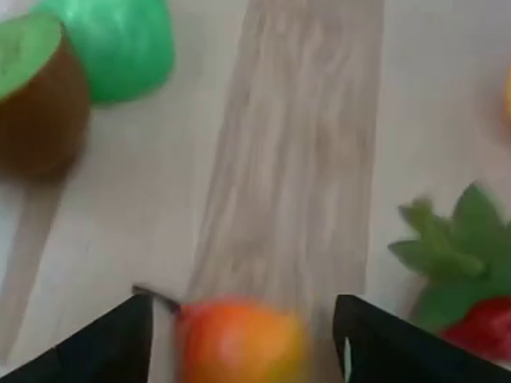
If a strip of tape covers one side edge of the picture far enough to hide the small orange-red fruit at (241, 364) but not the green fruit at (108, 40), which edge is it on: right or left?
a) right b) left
a
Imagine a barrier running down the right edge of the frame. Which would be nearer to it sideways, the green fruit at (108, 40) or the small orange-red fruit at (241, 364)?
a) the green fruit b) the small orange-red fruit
b
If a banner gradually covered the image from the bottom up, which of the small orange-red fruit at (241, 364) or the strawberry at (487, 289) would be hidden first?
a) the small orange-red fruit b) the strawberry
a
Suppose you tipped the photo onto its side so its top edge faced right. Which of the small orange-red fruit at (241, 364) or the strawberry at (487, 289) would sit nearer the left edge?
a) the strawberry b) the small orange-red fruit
b
